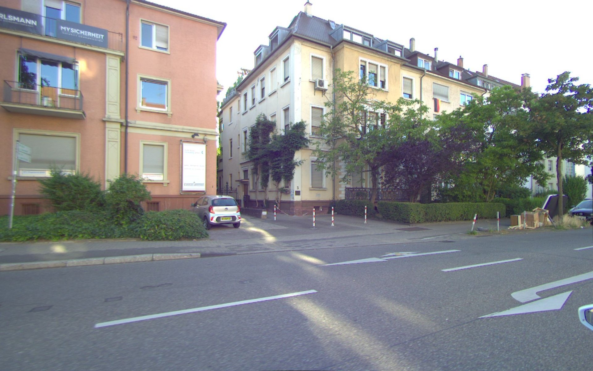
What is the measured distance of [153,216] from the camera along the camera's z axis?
424 inches

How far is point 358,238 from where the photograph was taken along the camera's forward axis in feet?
37.2

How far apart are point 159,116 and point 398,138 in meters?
13.5

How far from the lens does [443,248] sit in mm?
8928

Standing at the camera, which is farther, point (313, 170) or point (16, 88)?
point (313, 170)

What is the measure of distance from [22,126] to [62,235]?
23.9 feet

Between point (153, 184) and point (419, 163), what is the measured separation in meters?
13.9

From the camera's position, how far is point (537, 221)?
16580 mm

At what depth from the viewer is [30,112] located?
531 inches

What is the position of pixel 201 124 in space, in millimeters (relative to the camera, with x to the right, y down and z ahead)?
(-5727, -3558, 17865)

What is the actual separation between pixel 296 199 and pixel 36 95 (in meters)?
14.5

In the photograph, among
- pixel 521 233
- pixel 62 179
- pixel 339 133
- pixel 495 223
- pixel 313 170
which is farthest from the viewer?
pixel 313 170

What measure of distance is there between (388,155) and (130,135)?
44.9 ft

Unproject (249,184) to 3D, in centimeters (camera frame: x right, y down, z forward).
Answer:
(-457, -30, 2831)

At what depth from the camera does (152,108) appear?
16473 mm

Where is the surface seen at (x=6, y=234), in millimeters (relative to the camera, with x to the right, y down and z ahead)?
(-8802, 1341, 9155)

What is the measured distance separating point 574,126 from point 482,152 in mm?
4134

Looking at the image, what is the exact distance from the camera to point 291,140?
20347 mm

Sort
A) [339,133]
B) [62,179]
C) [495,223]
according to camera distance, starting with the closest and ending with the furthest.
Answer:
[62,179]
[495,223]
[339,133]

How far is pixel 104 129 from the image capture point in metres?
14.8

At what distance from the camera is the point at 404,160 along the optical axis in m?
14.7

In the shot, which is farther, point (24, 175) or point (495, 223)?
point (495, 223)

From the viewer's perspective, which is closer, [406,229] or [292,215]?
[406,229]
